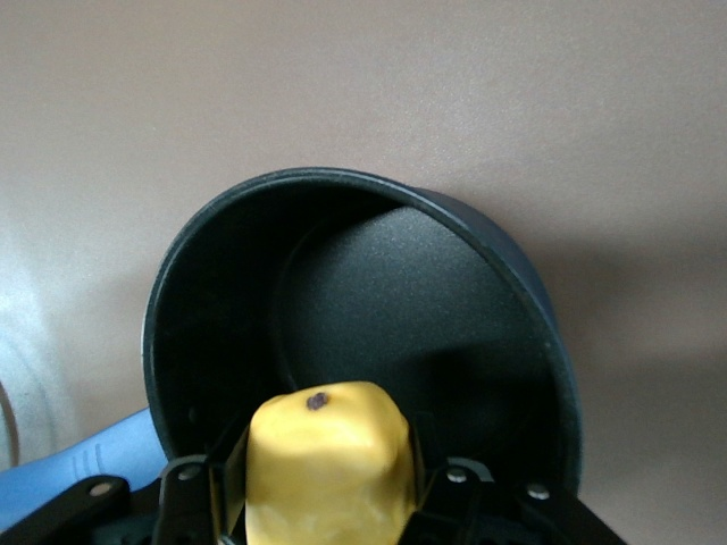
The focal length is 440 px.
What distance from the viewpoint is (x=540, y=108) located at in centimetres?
19.0

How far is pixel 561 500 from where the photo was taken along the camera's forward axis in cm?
10.2

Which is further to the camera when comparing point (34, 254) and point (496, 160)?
point (34, 254)

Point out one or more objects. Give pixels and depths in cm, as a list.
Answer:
- potato [327,455]: 12.7 cm

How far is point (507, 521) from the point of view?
0.103m

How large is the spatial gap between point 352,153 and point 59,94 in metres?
0.233

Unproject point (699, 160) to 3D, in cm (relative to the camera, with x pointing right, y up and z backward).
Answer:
(13.0, 4.5, -17.1)

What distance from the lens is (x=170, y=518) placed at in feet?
0.306

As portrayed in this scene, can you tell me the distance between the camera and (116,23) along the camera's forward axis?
0.277m

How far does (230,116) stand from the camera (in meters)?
0.253

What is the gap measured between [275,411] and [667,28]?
0.202 meters

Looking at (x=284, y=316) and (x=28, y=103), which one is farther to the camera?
(x=28, y=103)

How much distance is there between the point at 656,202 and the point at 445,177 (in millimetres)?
88

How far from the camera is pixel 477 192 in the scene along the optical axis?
0.205m

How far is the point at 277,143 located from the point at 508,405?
18.0 centimetres

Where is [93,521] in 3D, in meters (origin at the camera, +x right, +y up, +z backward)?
(-0.061, -0.055, -0.098)

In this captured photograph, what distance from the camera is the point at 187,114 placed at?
265mm

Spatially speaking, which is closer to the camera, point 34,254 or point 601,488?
point 601,488
